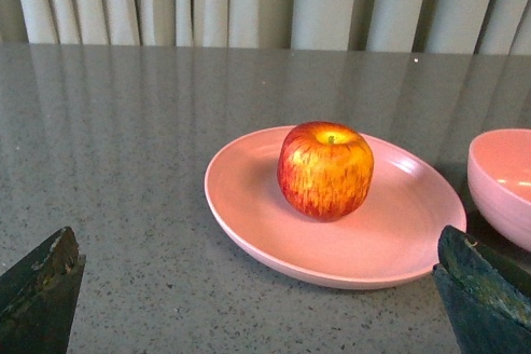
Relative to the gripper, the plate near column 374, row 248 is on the right.
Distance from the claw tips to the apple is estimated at 8.3 in.
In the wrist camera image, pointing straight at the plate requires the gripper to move down.
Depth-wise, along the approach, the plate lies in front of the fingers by 6.0 in.
